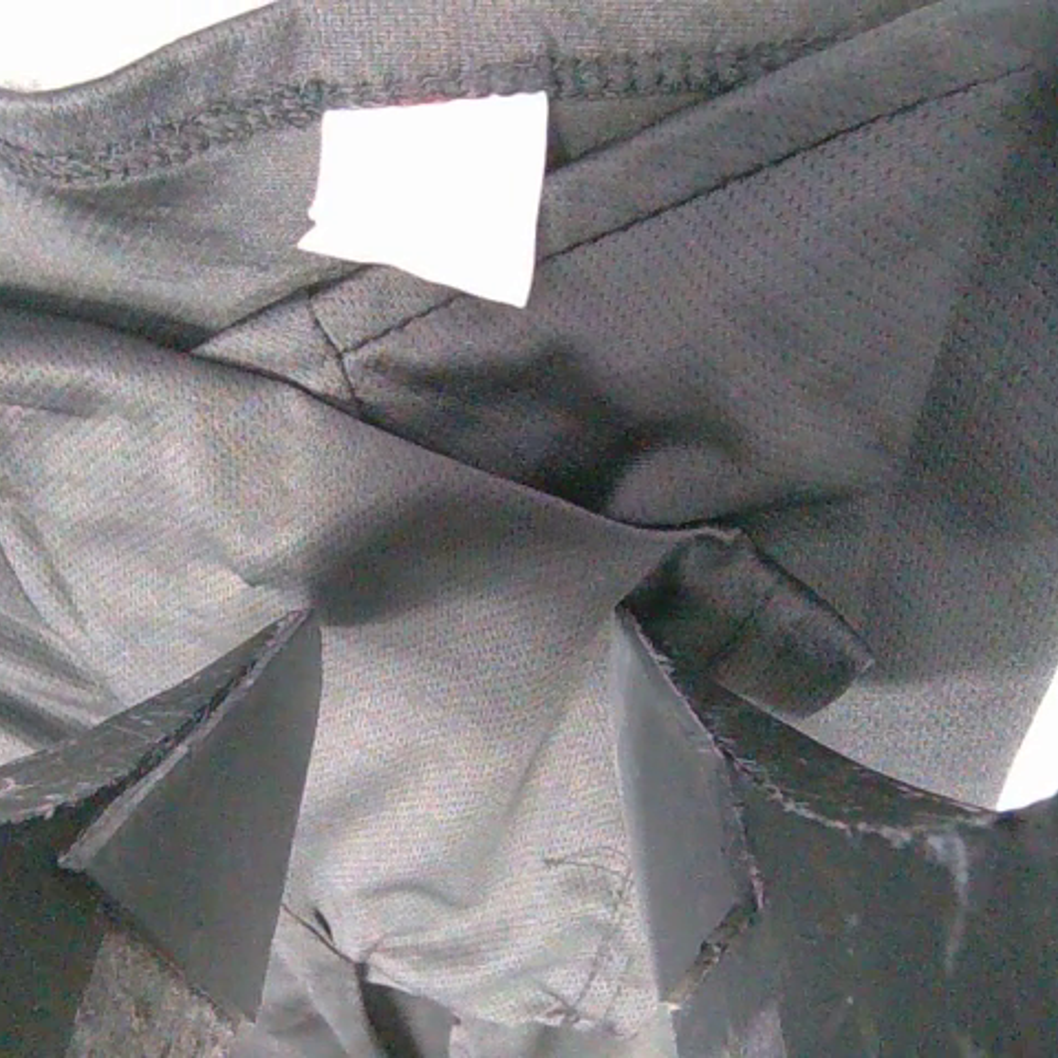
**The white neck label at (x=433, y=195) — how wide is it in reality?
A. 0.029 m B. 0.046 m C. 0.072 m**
A

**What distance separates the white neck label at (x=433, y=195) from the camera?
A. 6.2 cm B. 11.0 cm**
B

